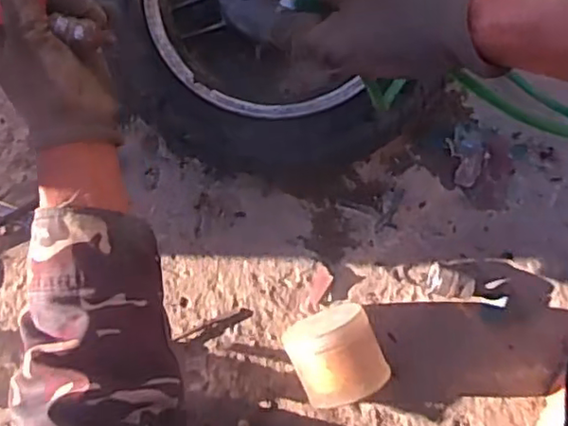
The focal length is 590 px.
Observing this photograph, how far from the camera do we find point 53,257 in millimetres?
386

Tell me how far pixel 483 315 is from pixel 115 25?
0.471 metres

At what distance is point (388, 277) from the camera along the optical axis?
2.109 feet

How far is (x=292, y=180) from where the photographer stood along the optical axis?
0.636m

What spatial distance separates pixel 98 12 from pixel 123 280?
0.193 metres

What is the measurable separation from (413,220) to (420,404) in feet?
0.596

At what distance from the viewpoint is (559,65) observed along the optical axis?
1.006 feet

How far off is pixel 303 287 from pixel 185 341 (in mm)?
138

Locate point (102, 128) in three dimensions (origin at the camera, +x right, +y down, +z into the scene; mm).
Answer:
(-134, -62, 415)

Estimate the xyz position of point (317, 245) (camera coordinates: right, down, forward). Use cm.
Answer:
(3.0, 3.1, 64.2)

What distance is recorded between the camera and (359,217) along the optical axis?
0.640 m

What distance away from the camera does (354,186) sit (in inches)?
25.11

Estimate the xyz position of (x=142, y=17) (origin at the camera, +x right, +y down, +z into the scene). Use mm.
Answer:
(-146, -201, 572)

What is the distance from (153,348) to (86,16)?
0.238 meters

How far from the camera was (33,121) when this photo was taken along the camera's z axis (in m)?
0.389

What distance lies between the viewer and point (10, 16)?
36.8cm

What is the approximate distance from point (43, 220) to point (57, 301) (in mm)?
56

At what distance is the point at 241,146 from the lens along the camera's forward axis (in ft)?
1.906
